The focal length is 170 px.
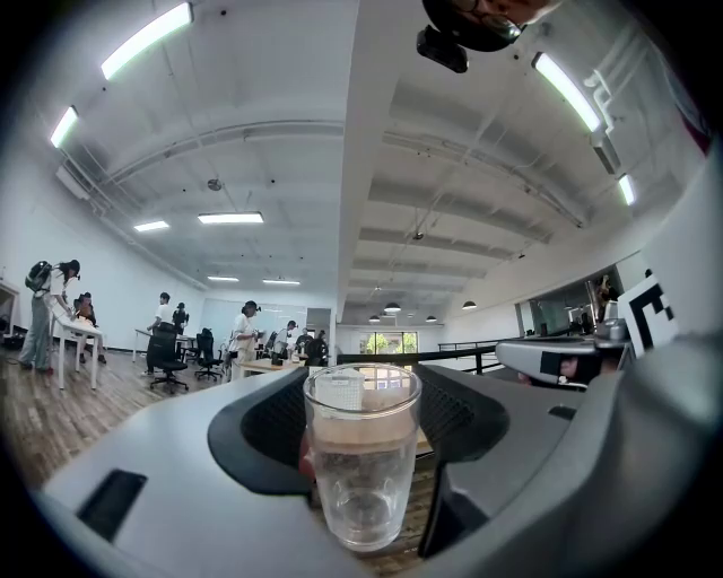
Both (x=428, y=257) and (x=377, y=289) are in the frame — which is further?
(x=377, y=289)

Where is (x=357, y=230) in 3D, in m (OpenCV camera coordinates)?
(-0.017, -0.543, 1.651)

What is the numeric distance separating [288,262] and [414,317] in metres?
5.696

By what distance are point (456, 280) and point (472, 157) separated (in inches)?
245.49

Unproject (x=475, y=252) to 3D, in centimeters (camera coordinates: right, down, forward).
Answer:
(370.8, -105.8, 480.9)

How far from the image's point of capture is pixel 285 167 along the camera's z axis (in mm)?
2398

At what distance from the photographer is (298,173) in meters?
2.542

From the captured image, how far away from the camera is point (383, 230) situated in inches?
174.03

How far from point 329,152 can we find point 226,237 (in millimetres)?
3959

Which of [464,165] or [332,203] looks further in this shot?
[332,203]

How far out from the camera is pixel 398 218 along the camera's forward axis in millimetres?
3807

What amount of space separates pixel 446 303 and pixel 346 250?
24.963 feet

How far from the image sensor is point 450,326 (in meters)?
7.575

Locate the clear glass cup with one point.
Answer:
[362, 450]

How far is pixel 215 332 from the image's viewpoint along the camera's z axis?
490.5 cm

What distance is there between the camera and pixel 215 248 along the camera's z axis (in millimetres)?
4593

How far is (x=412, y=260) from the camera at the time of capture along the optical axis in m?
5.694

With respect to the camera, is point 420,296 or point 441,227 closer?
point 441,227
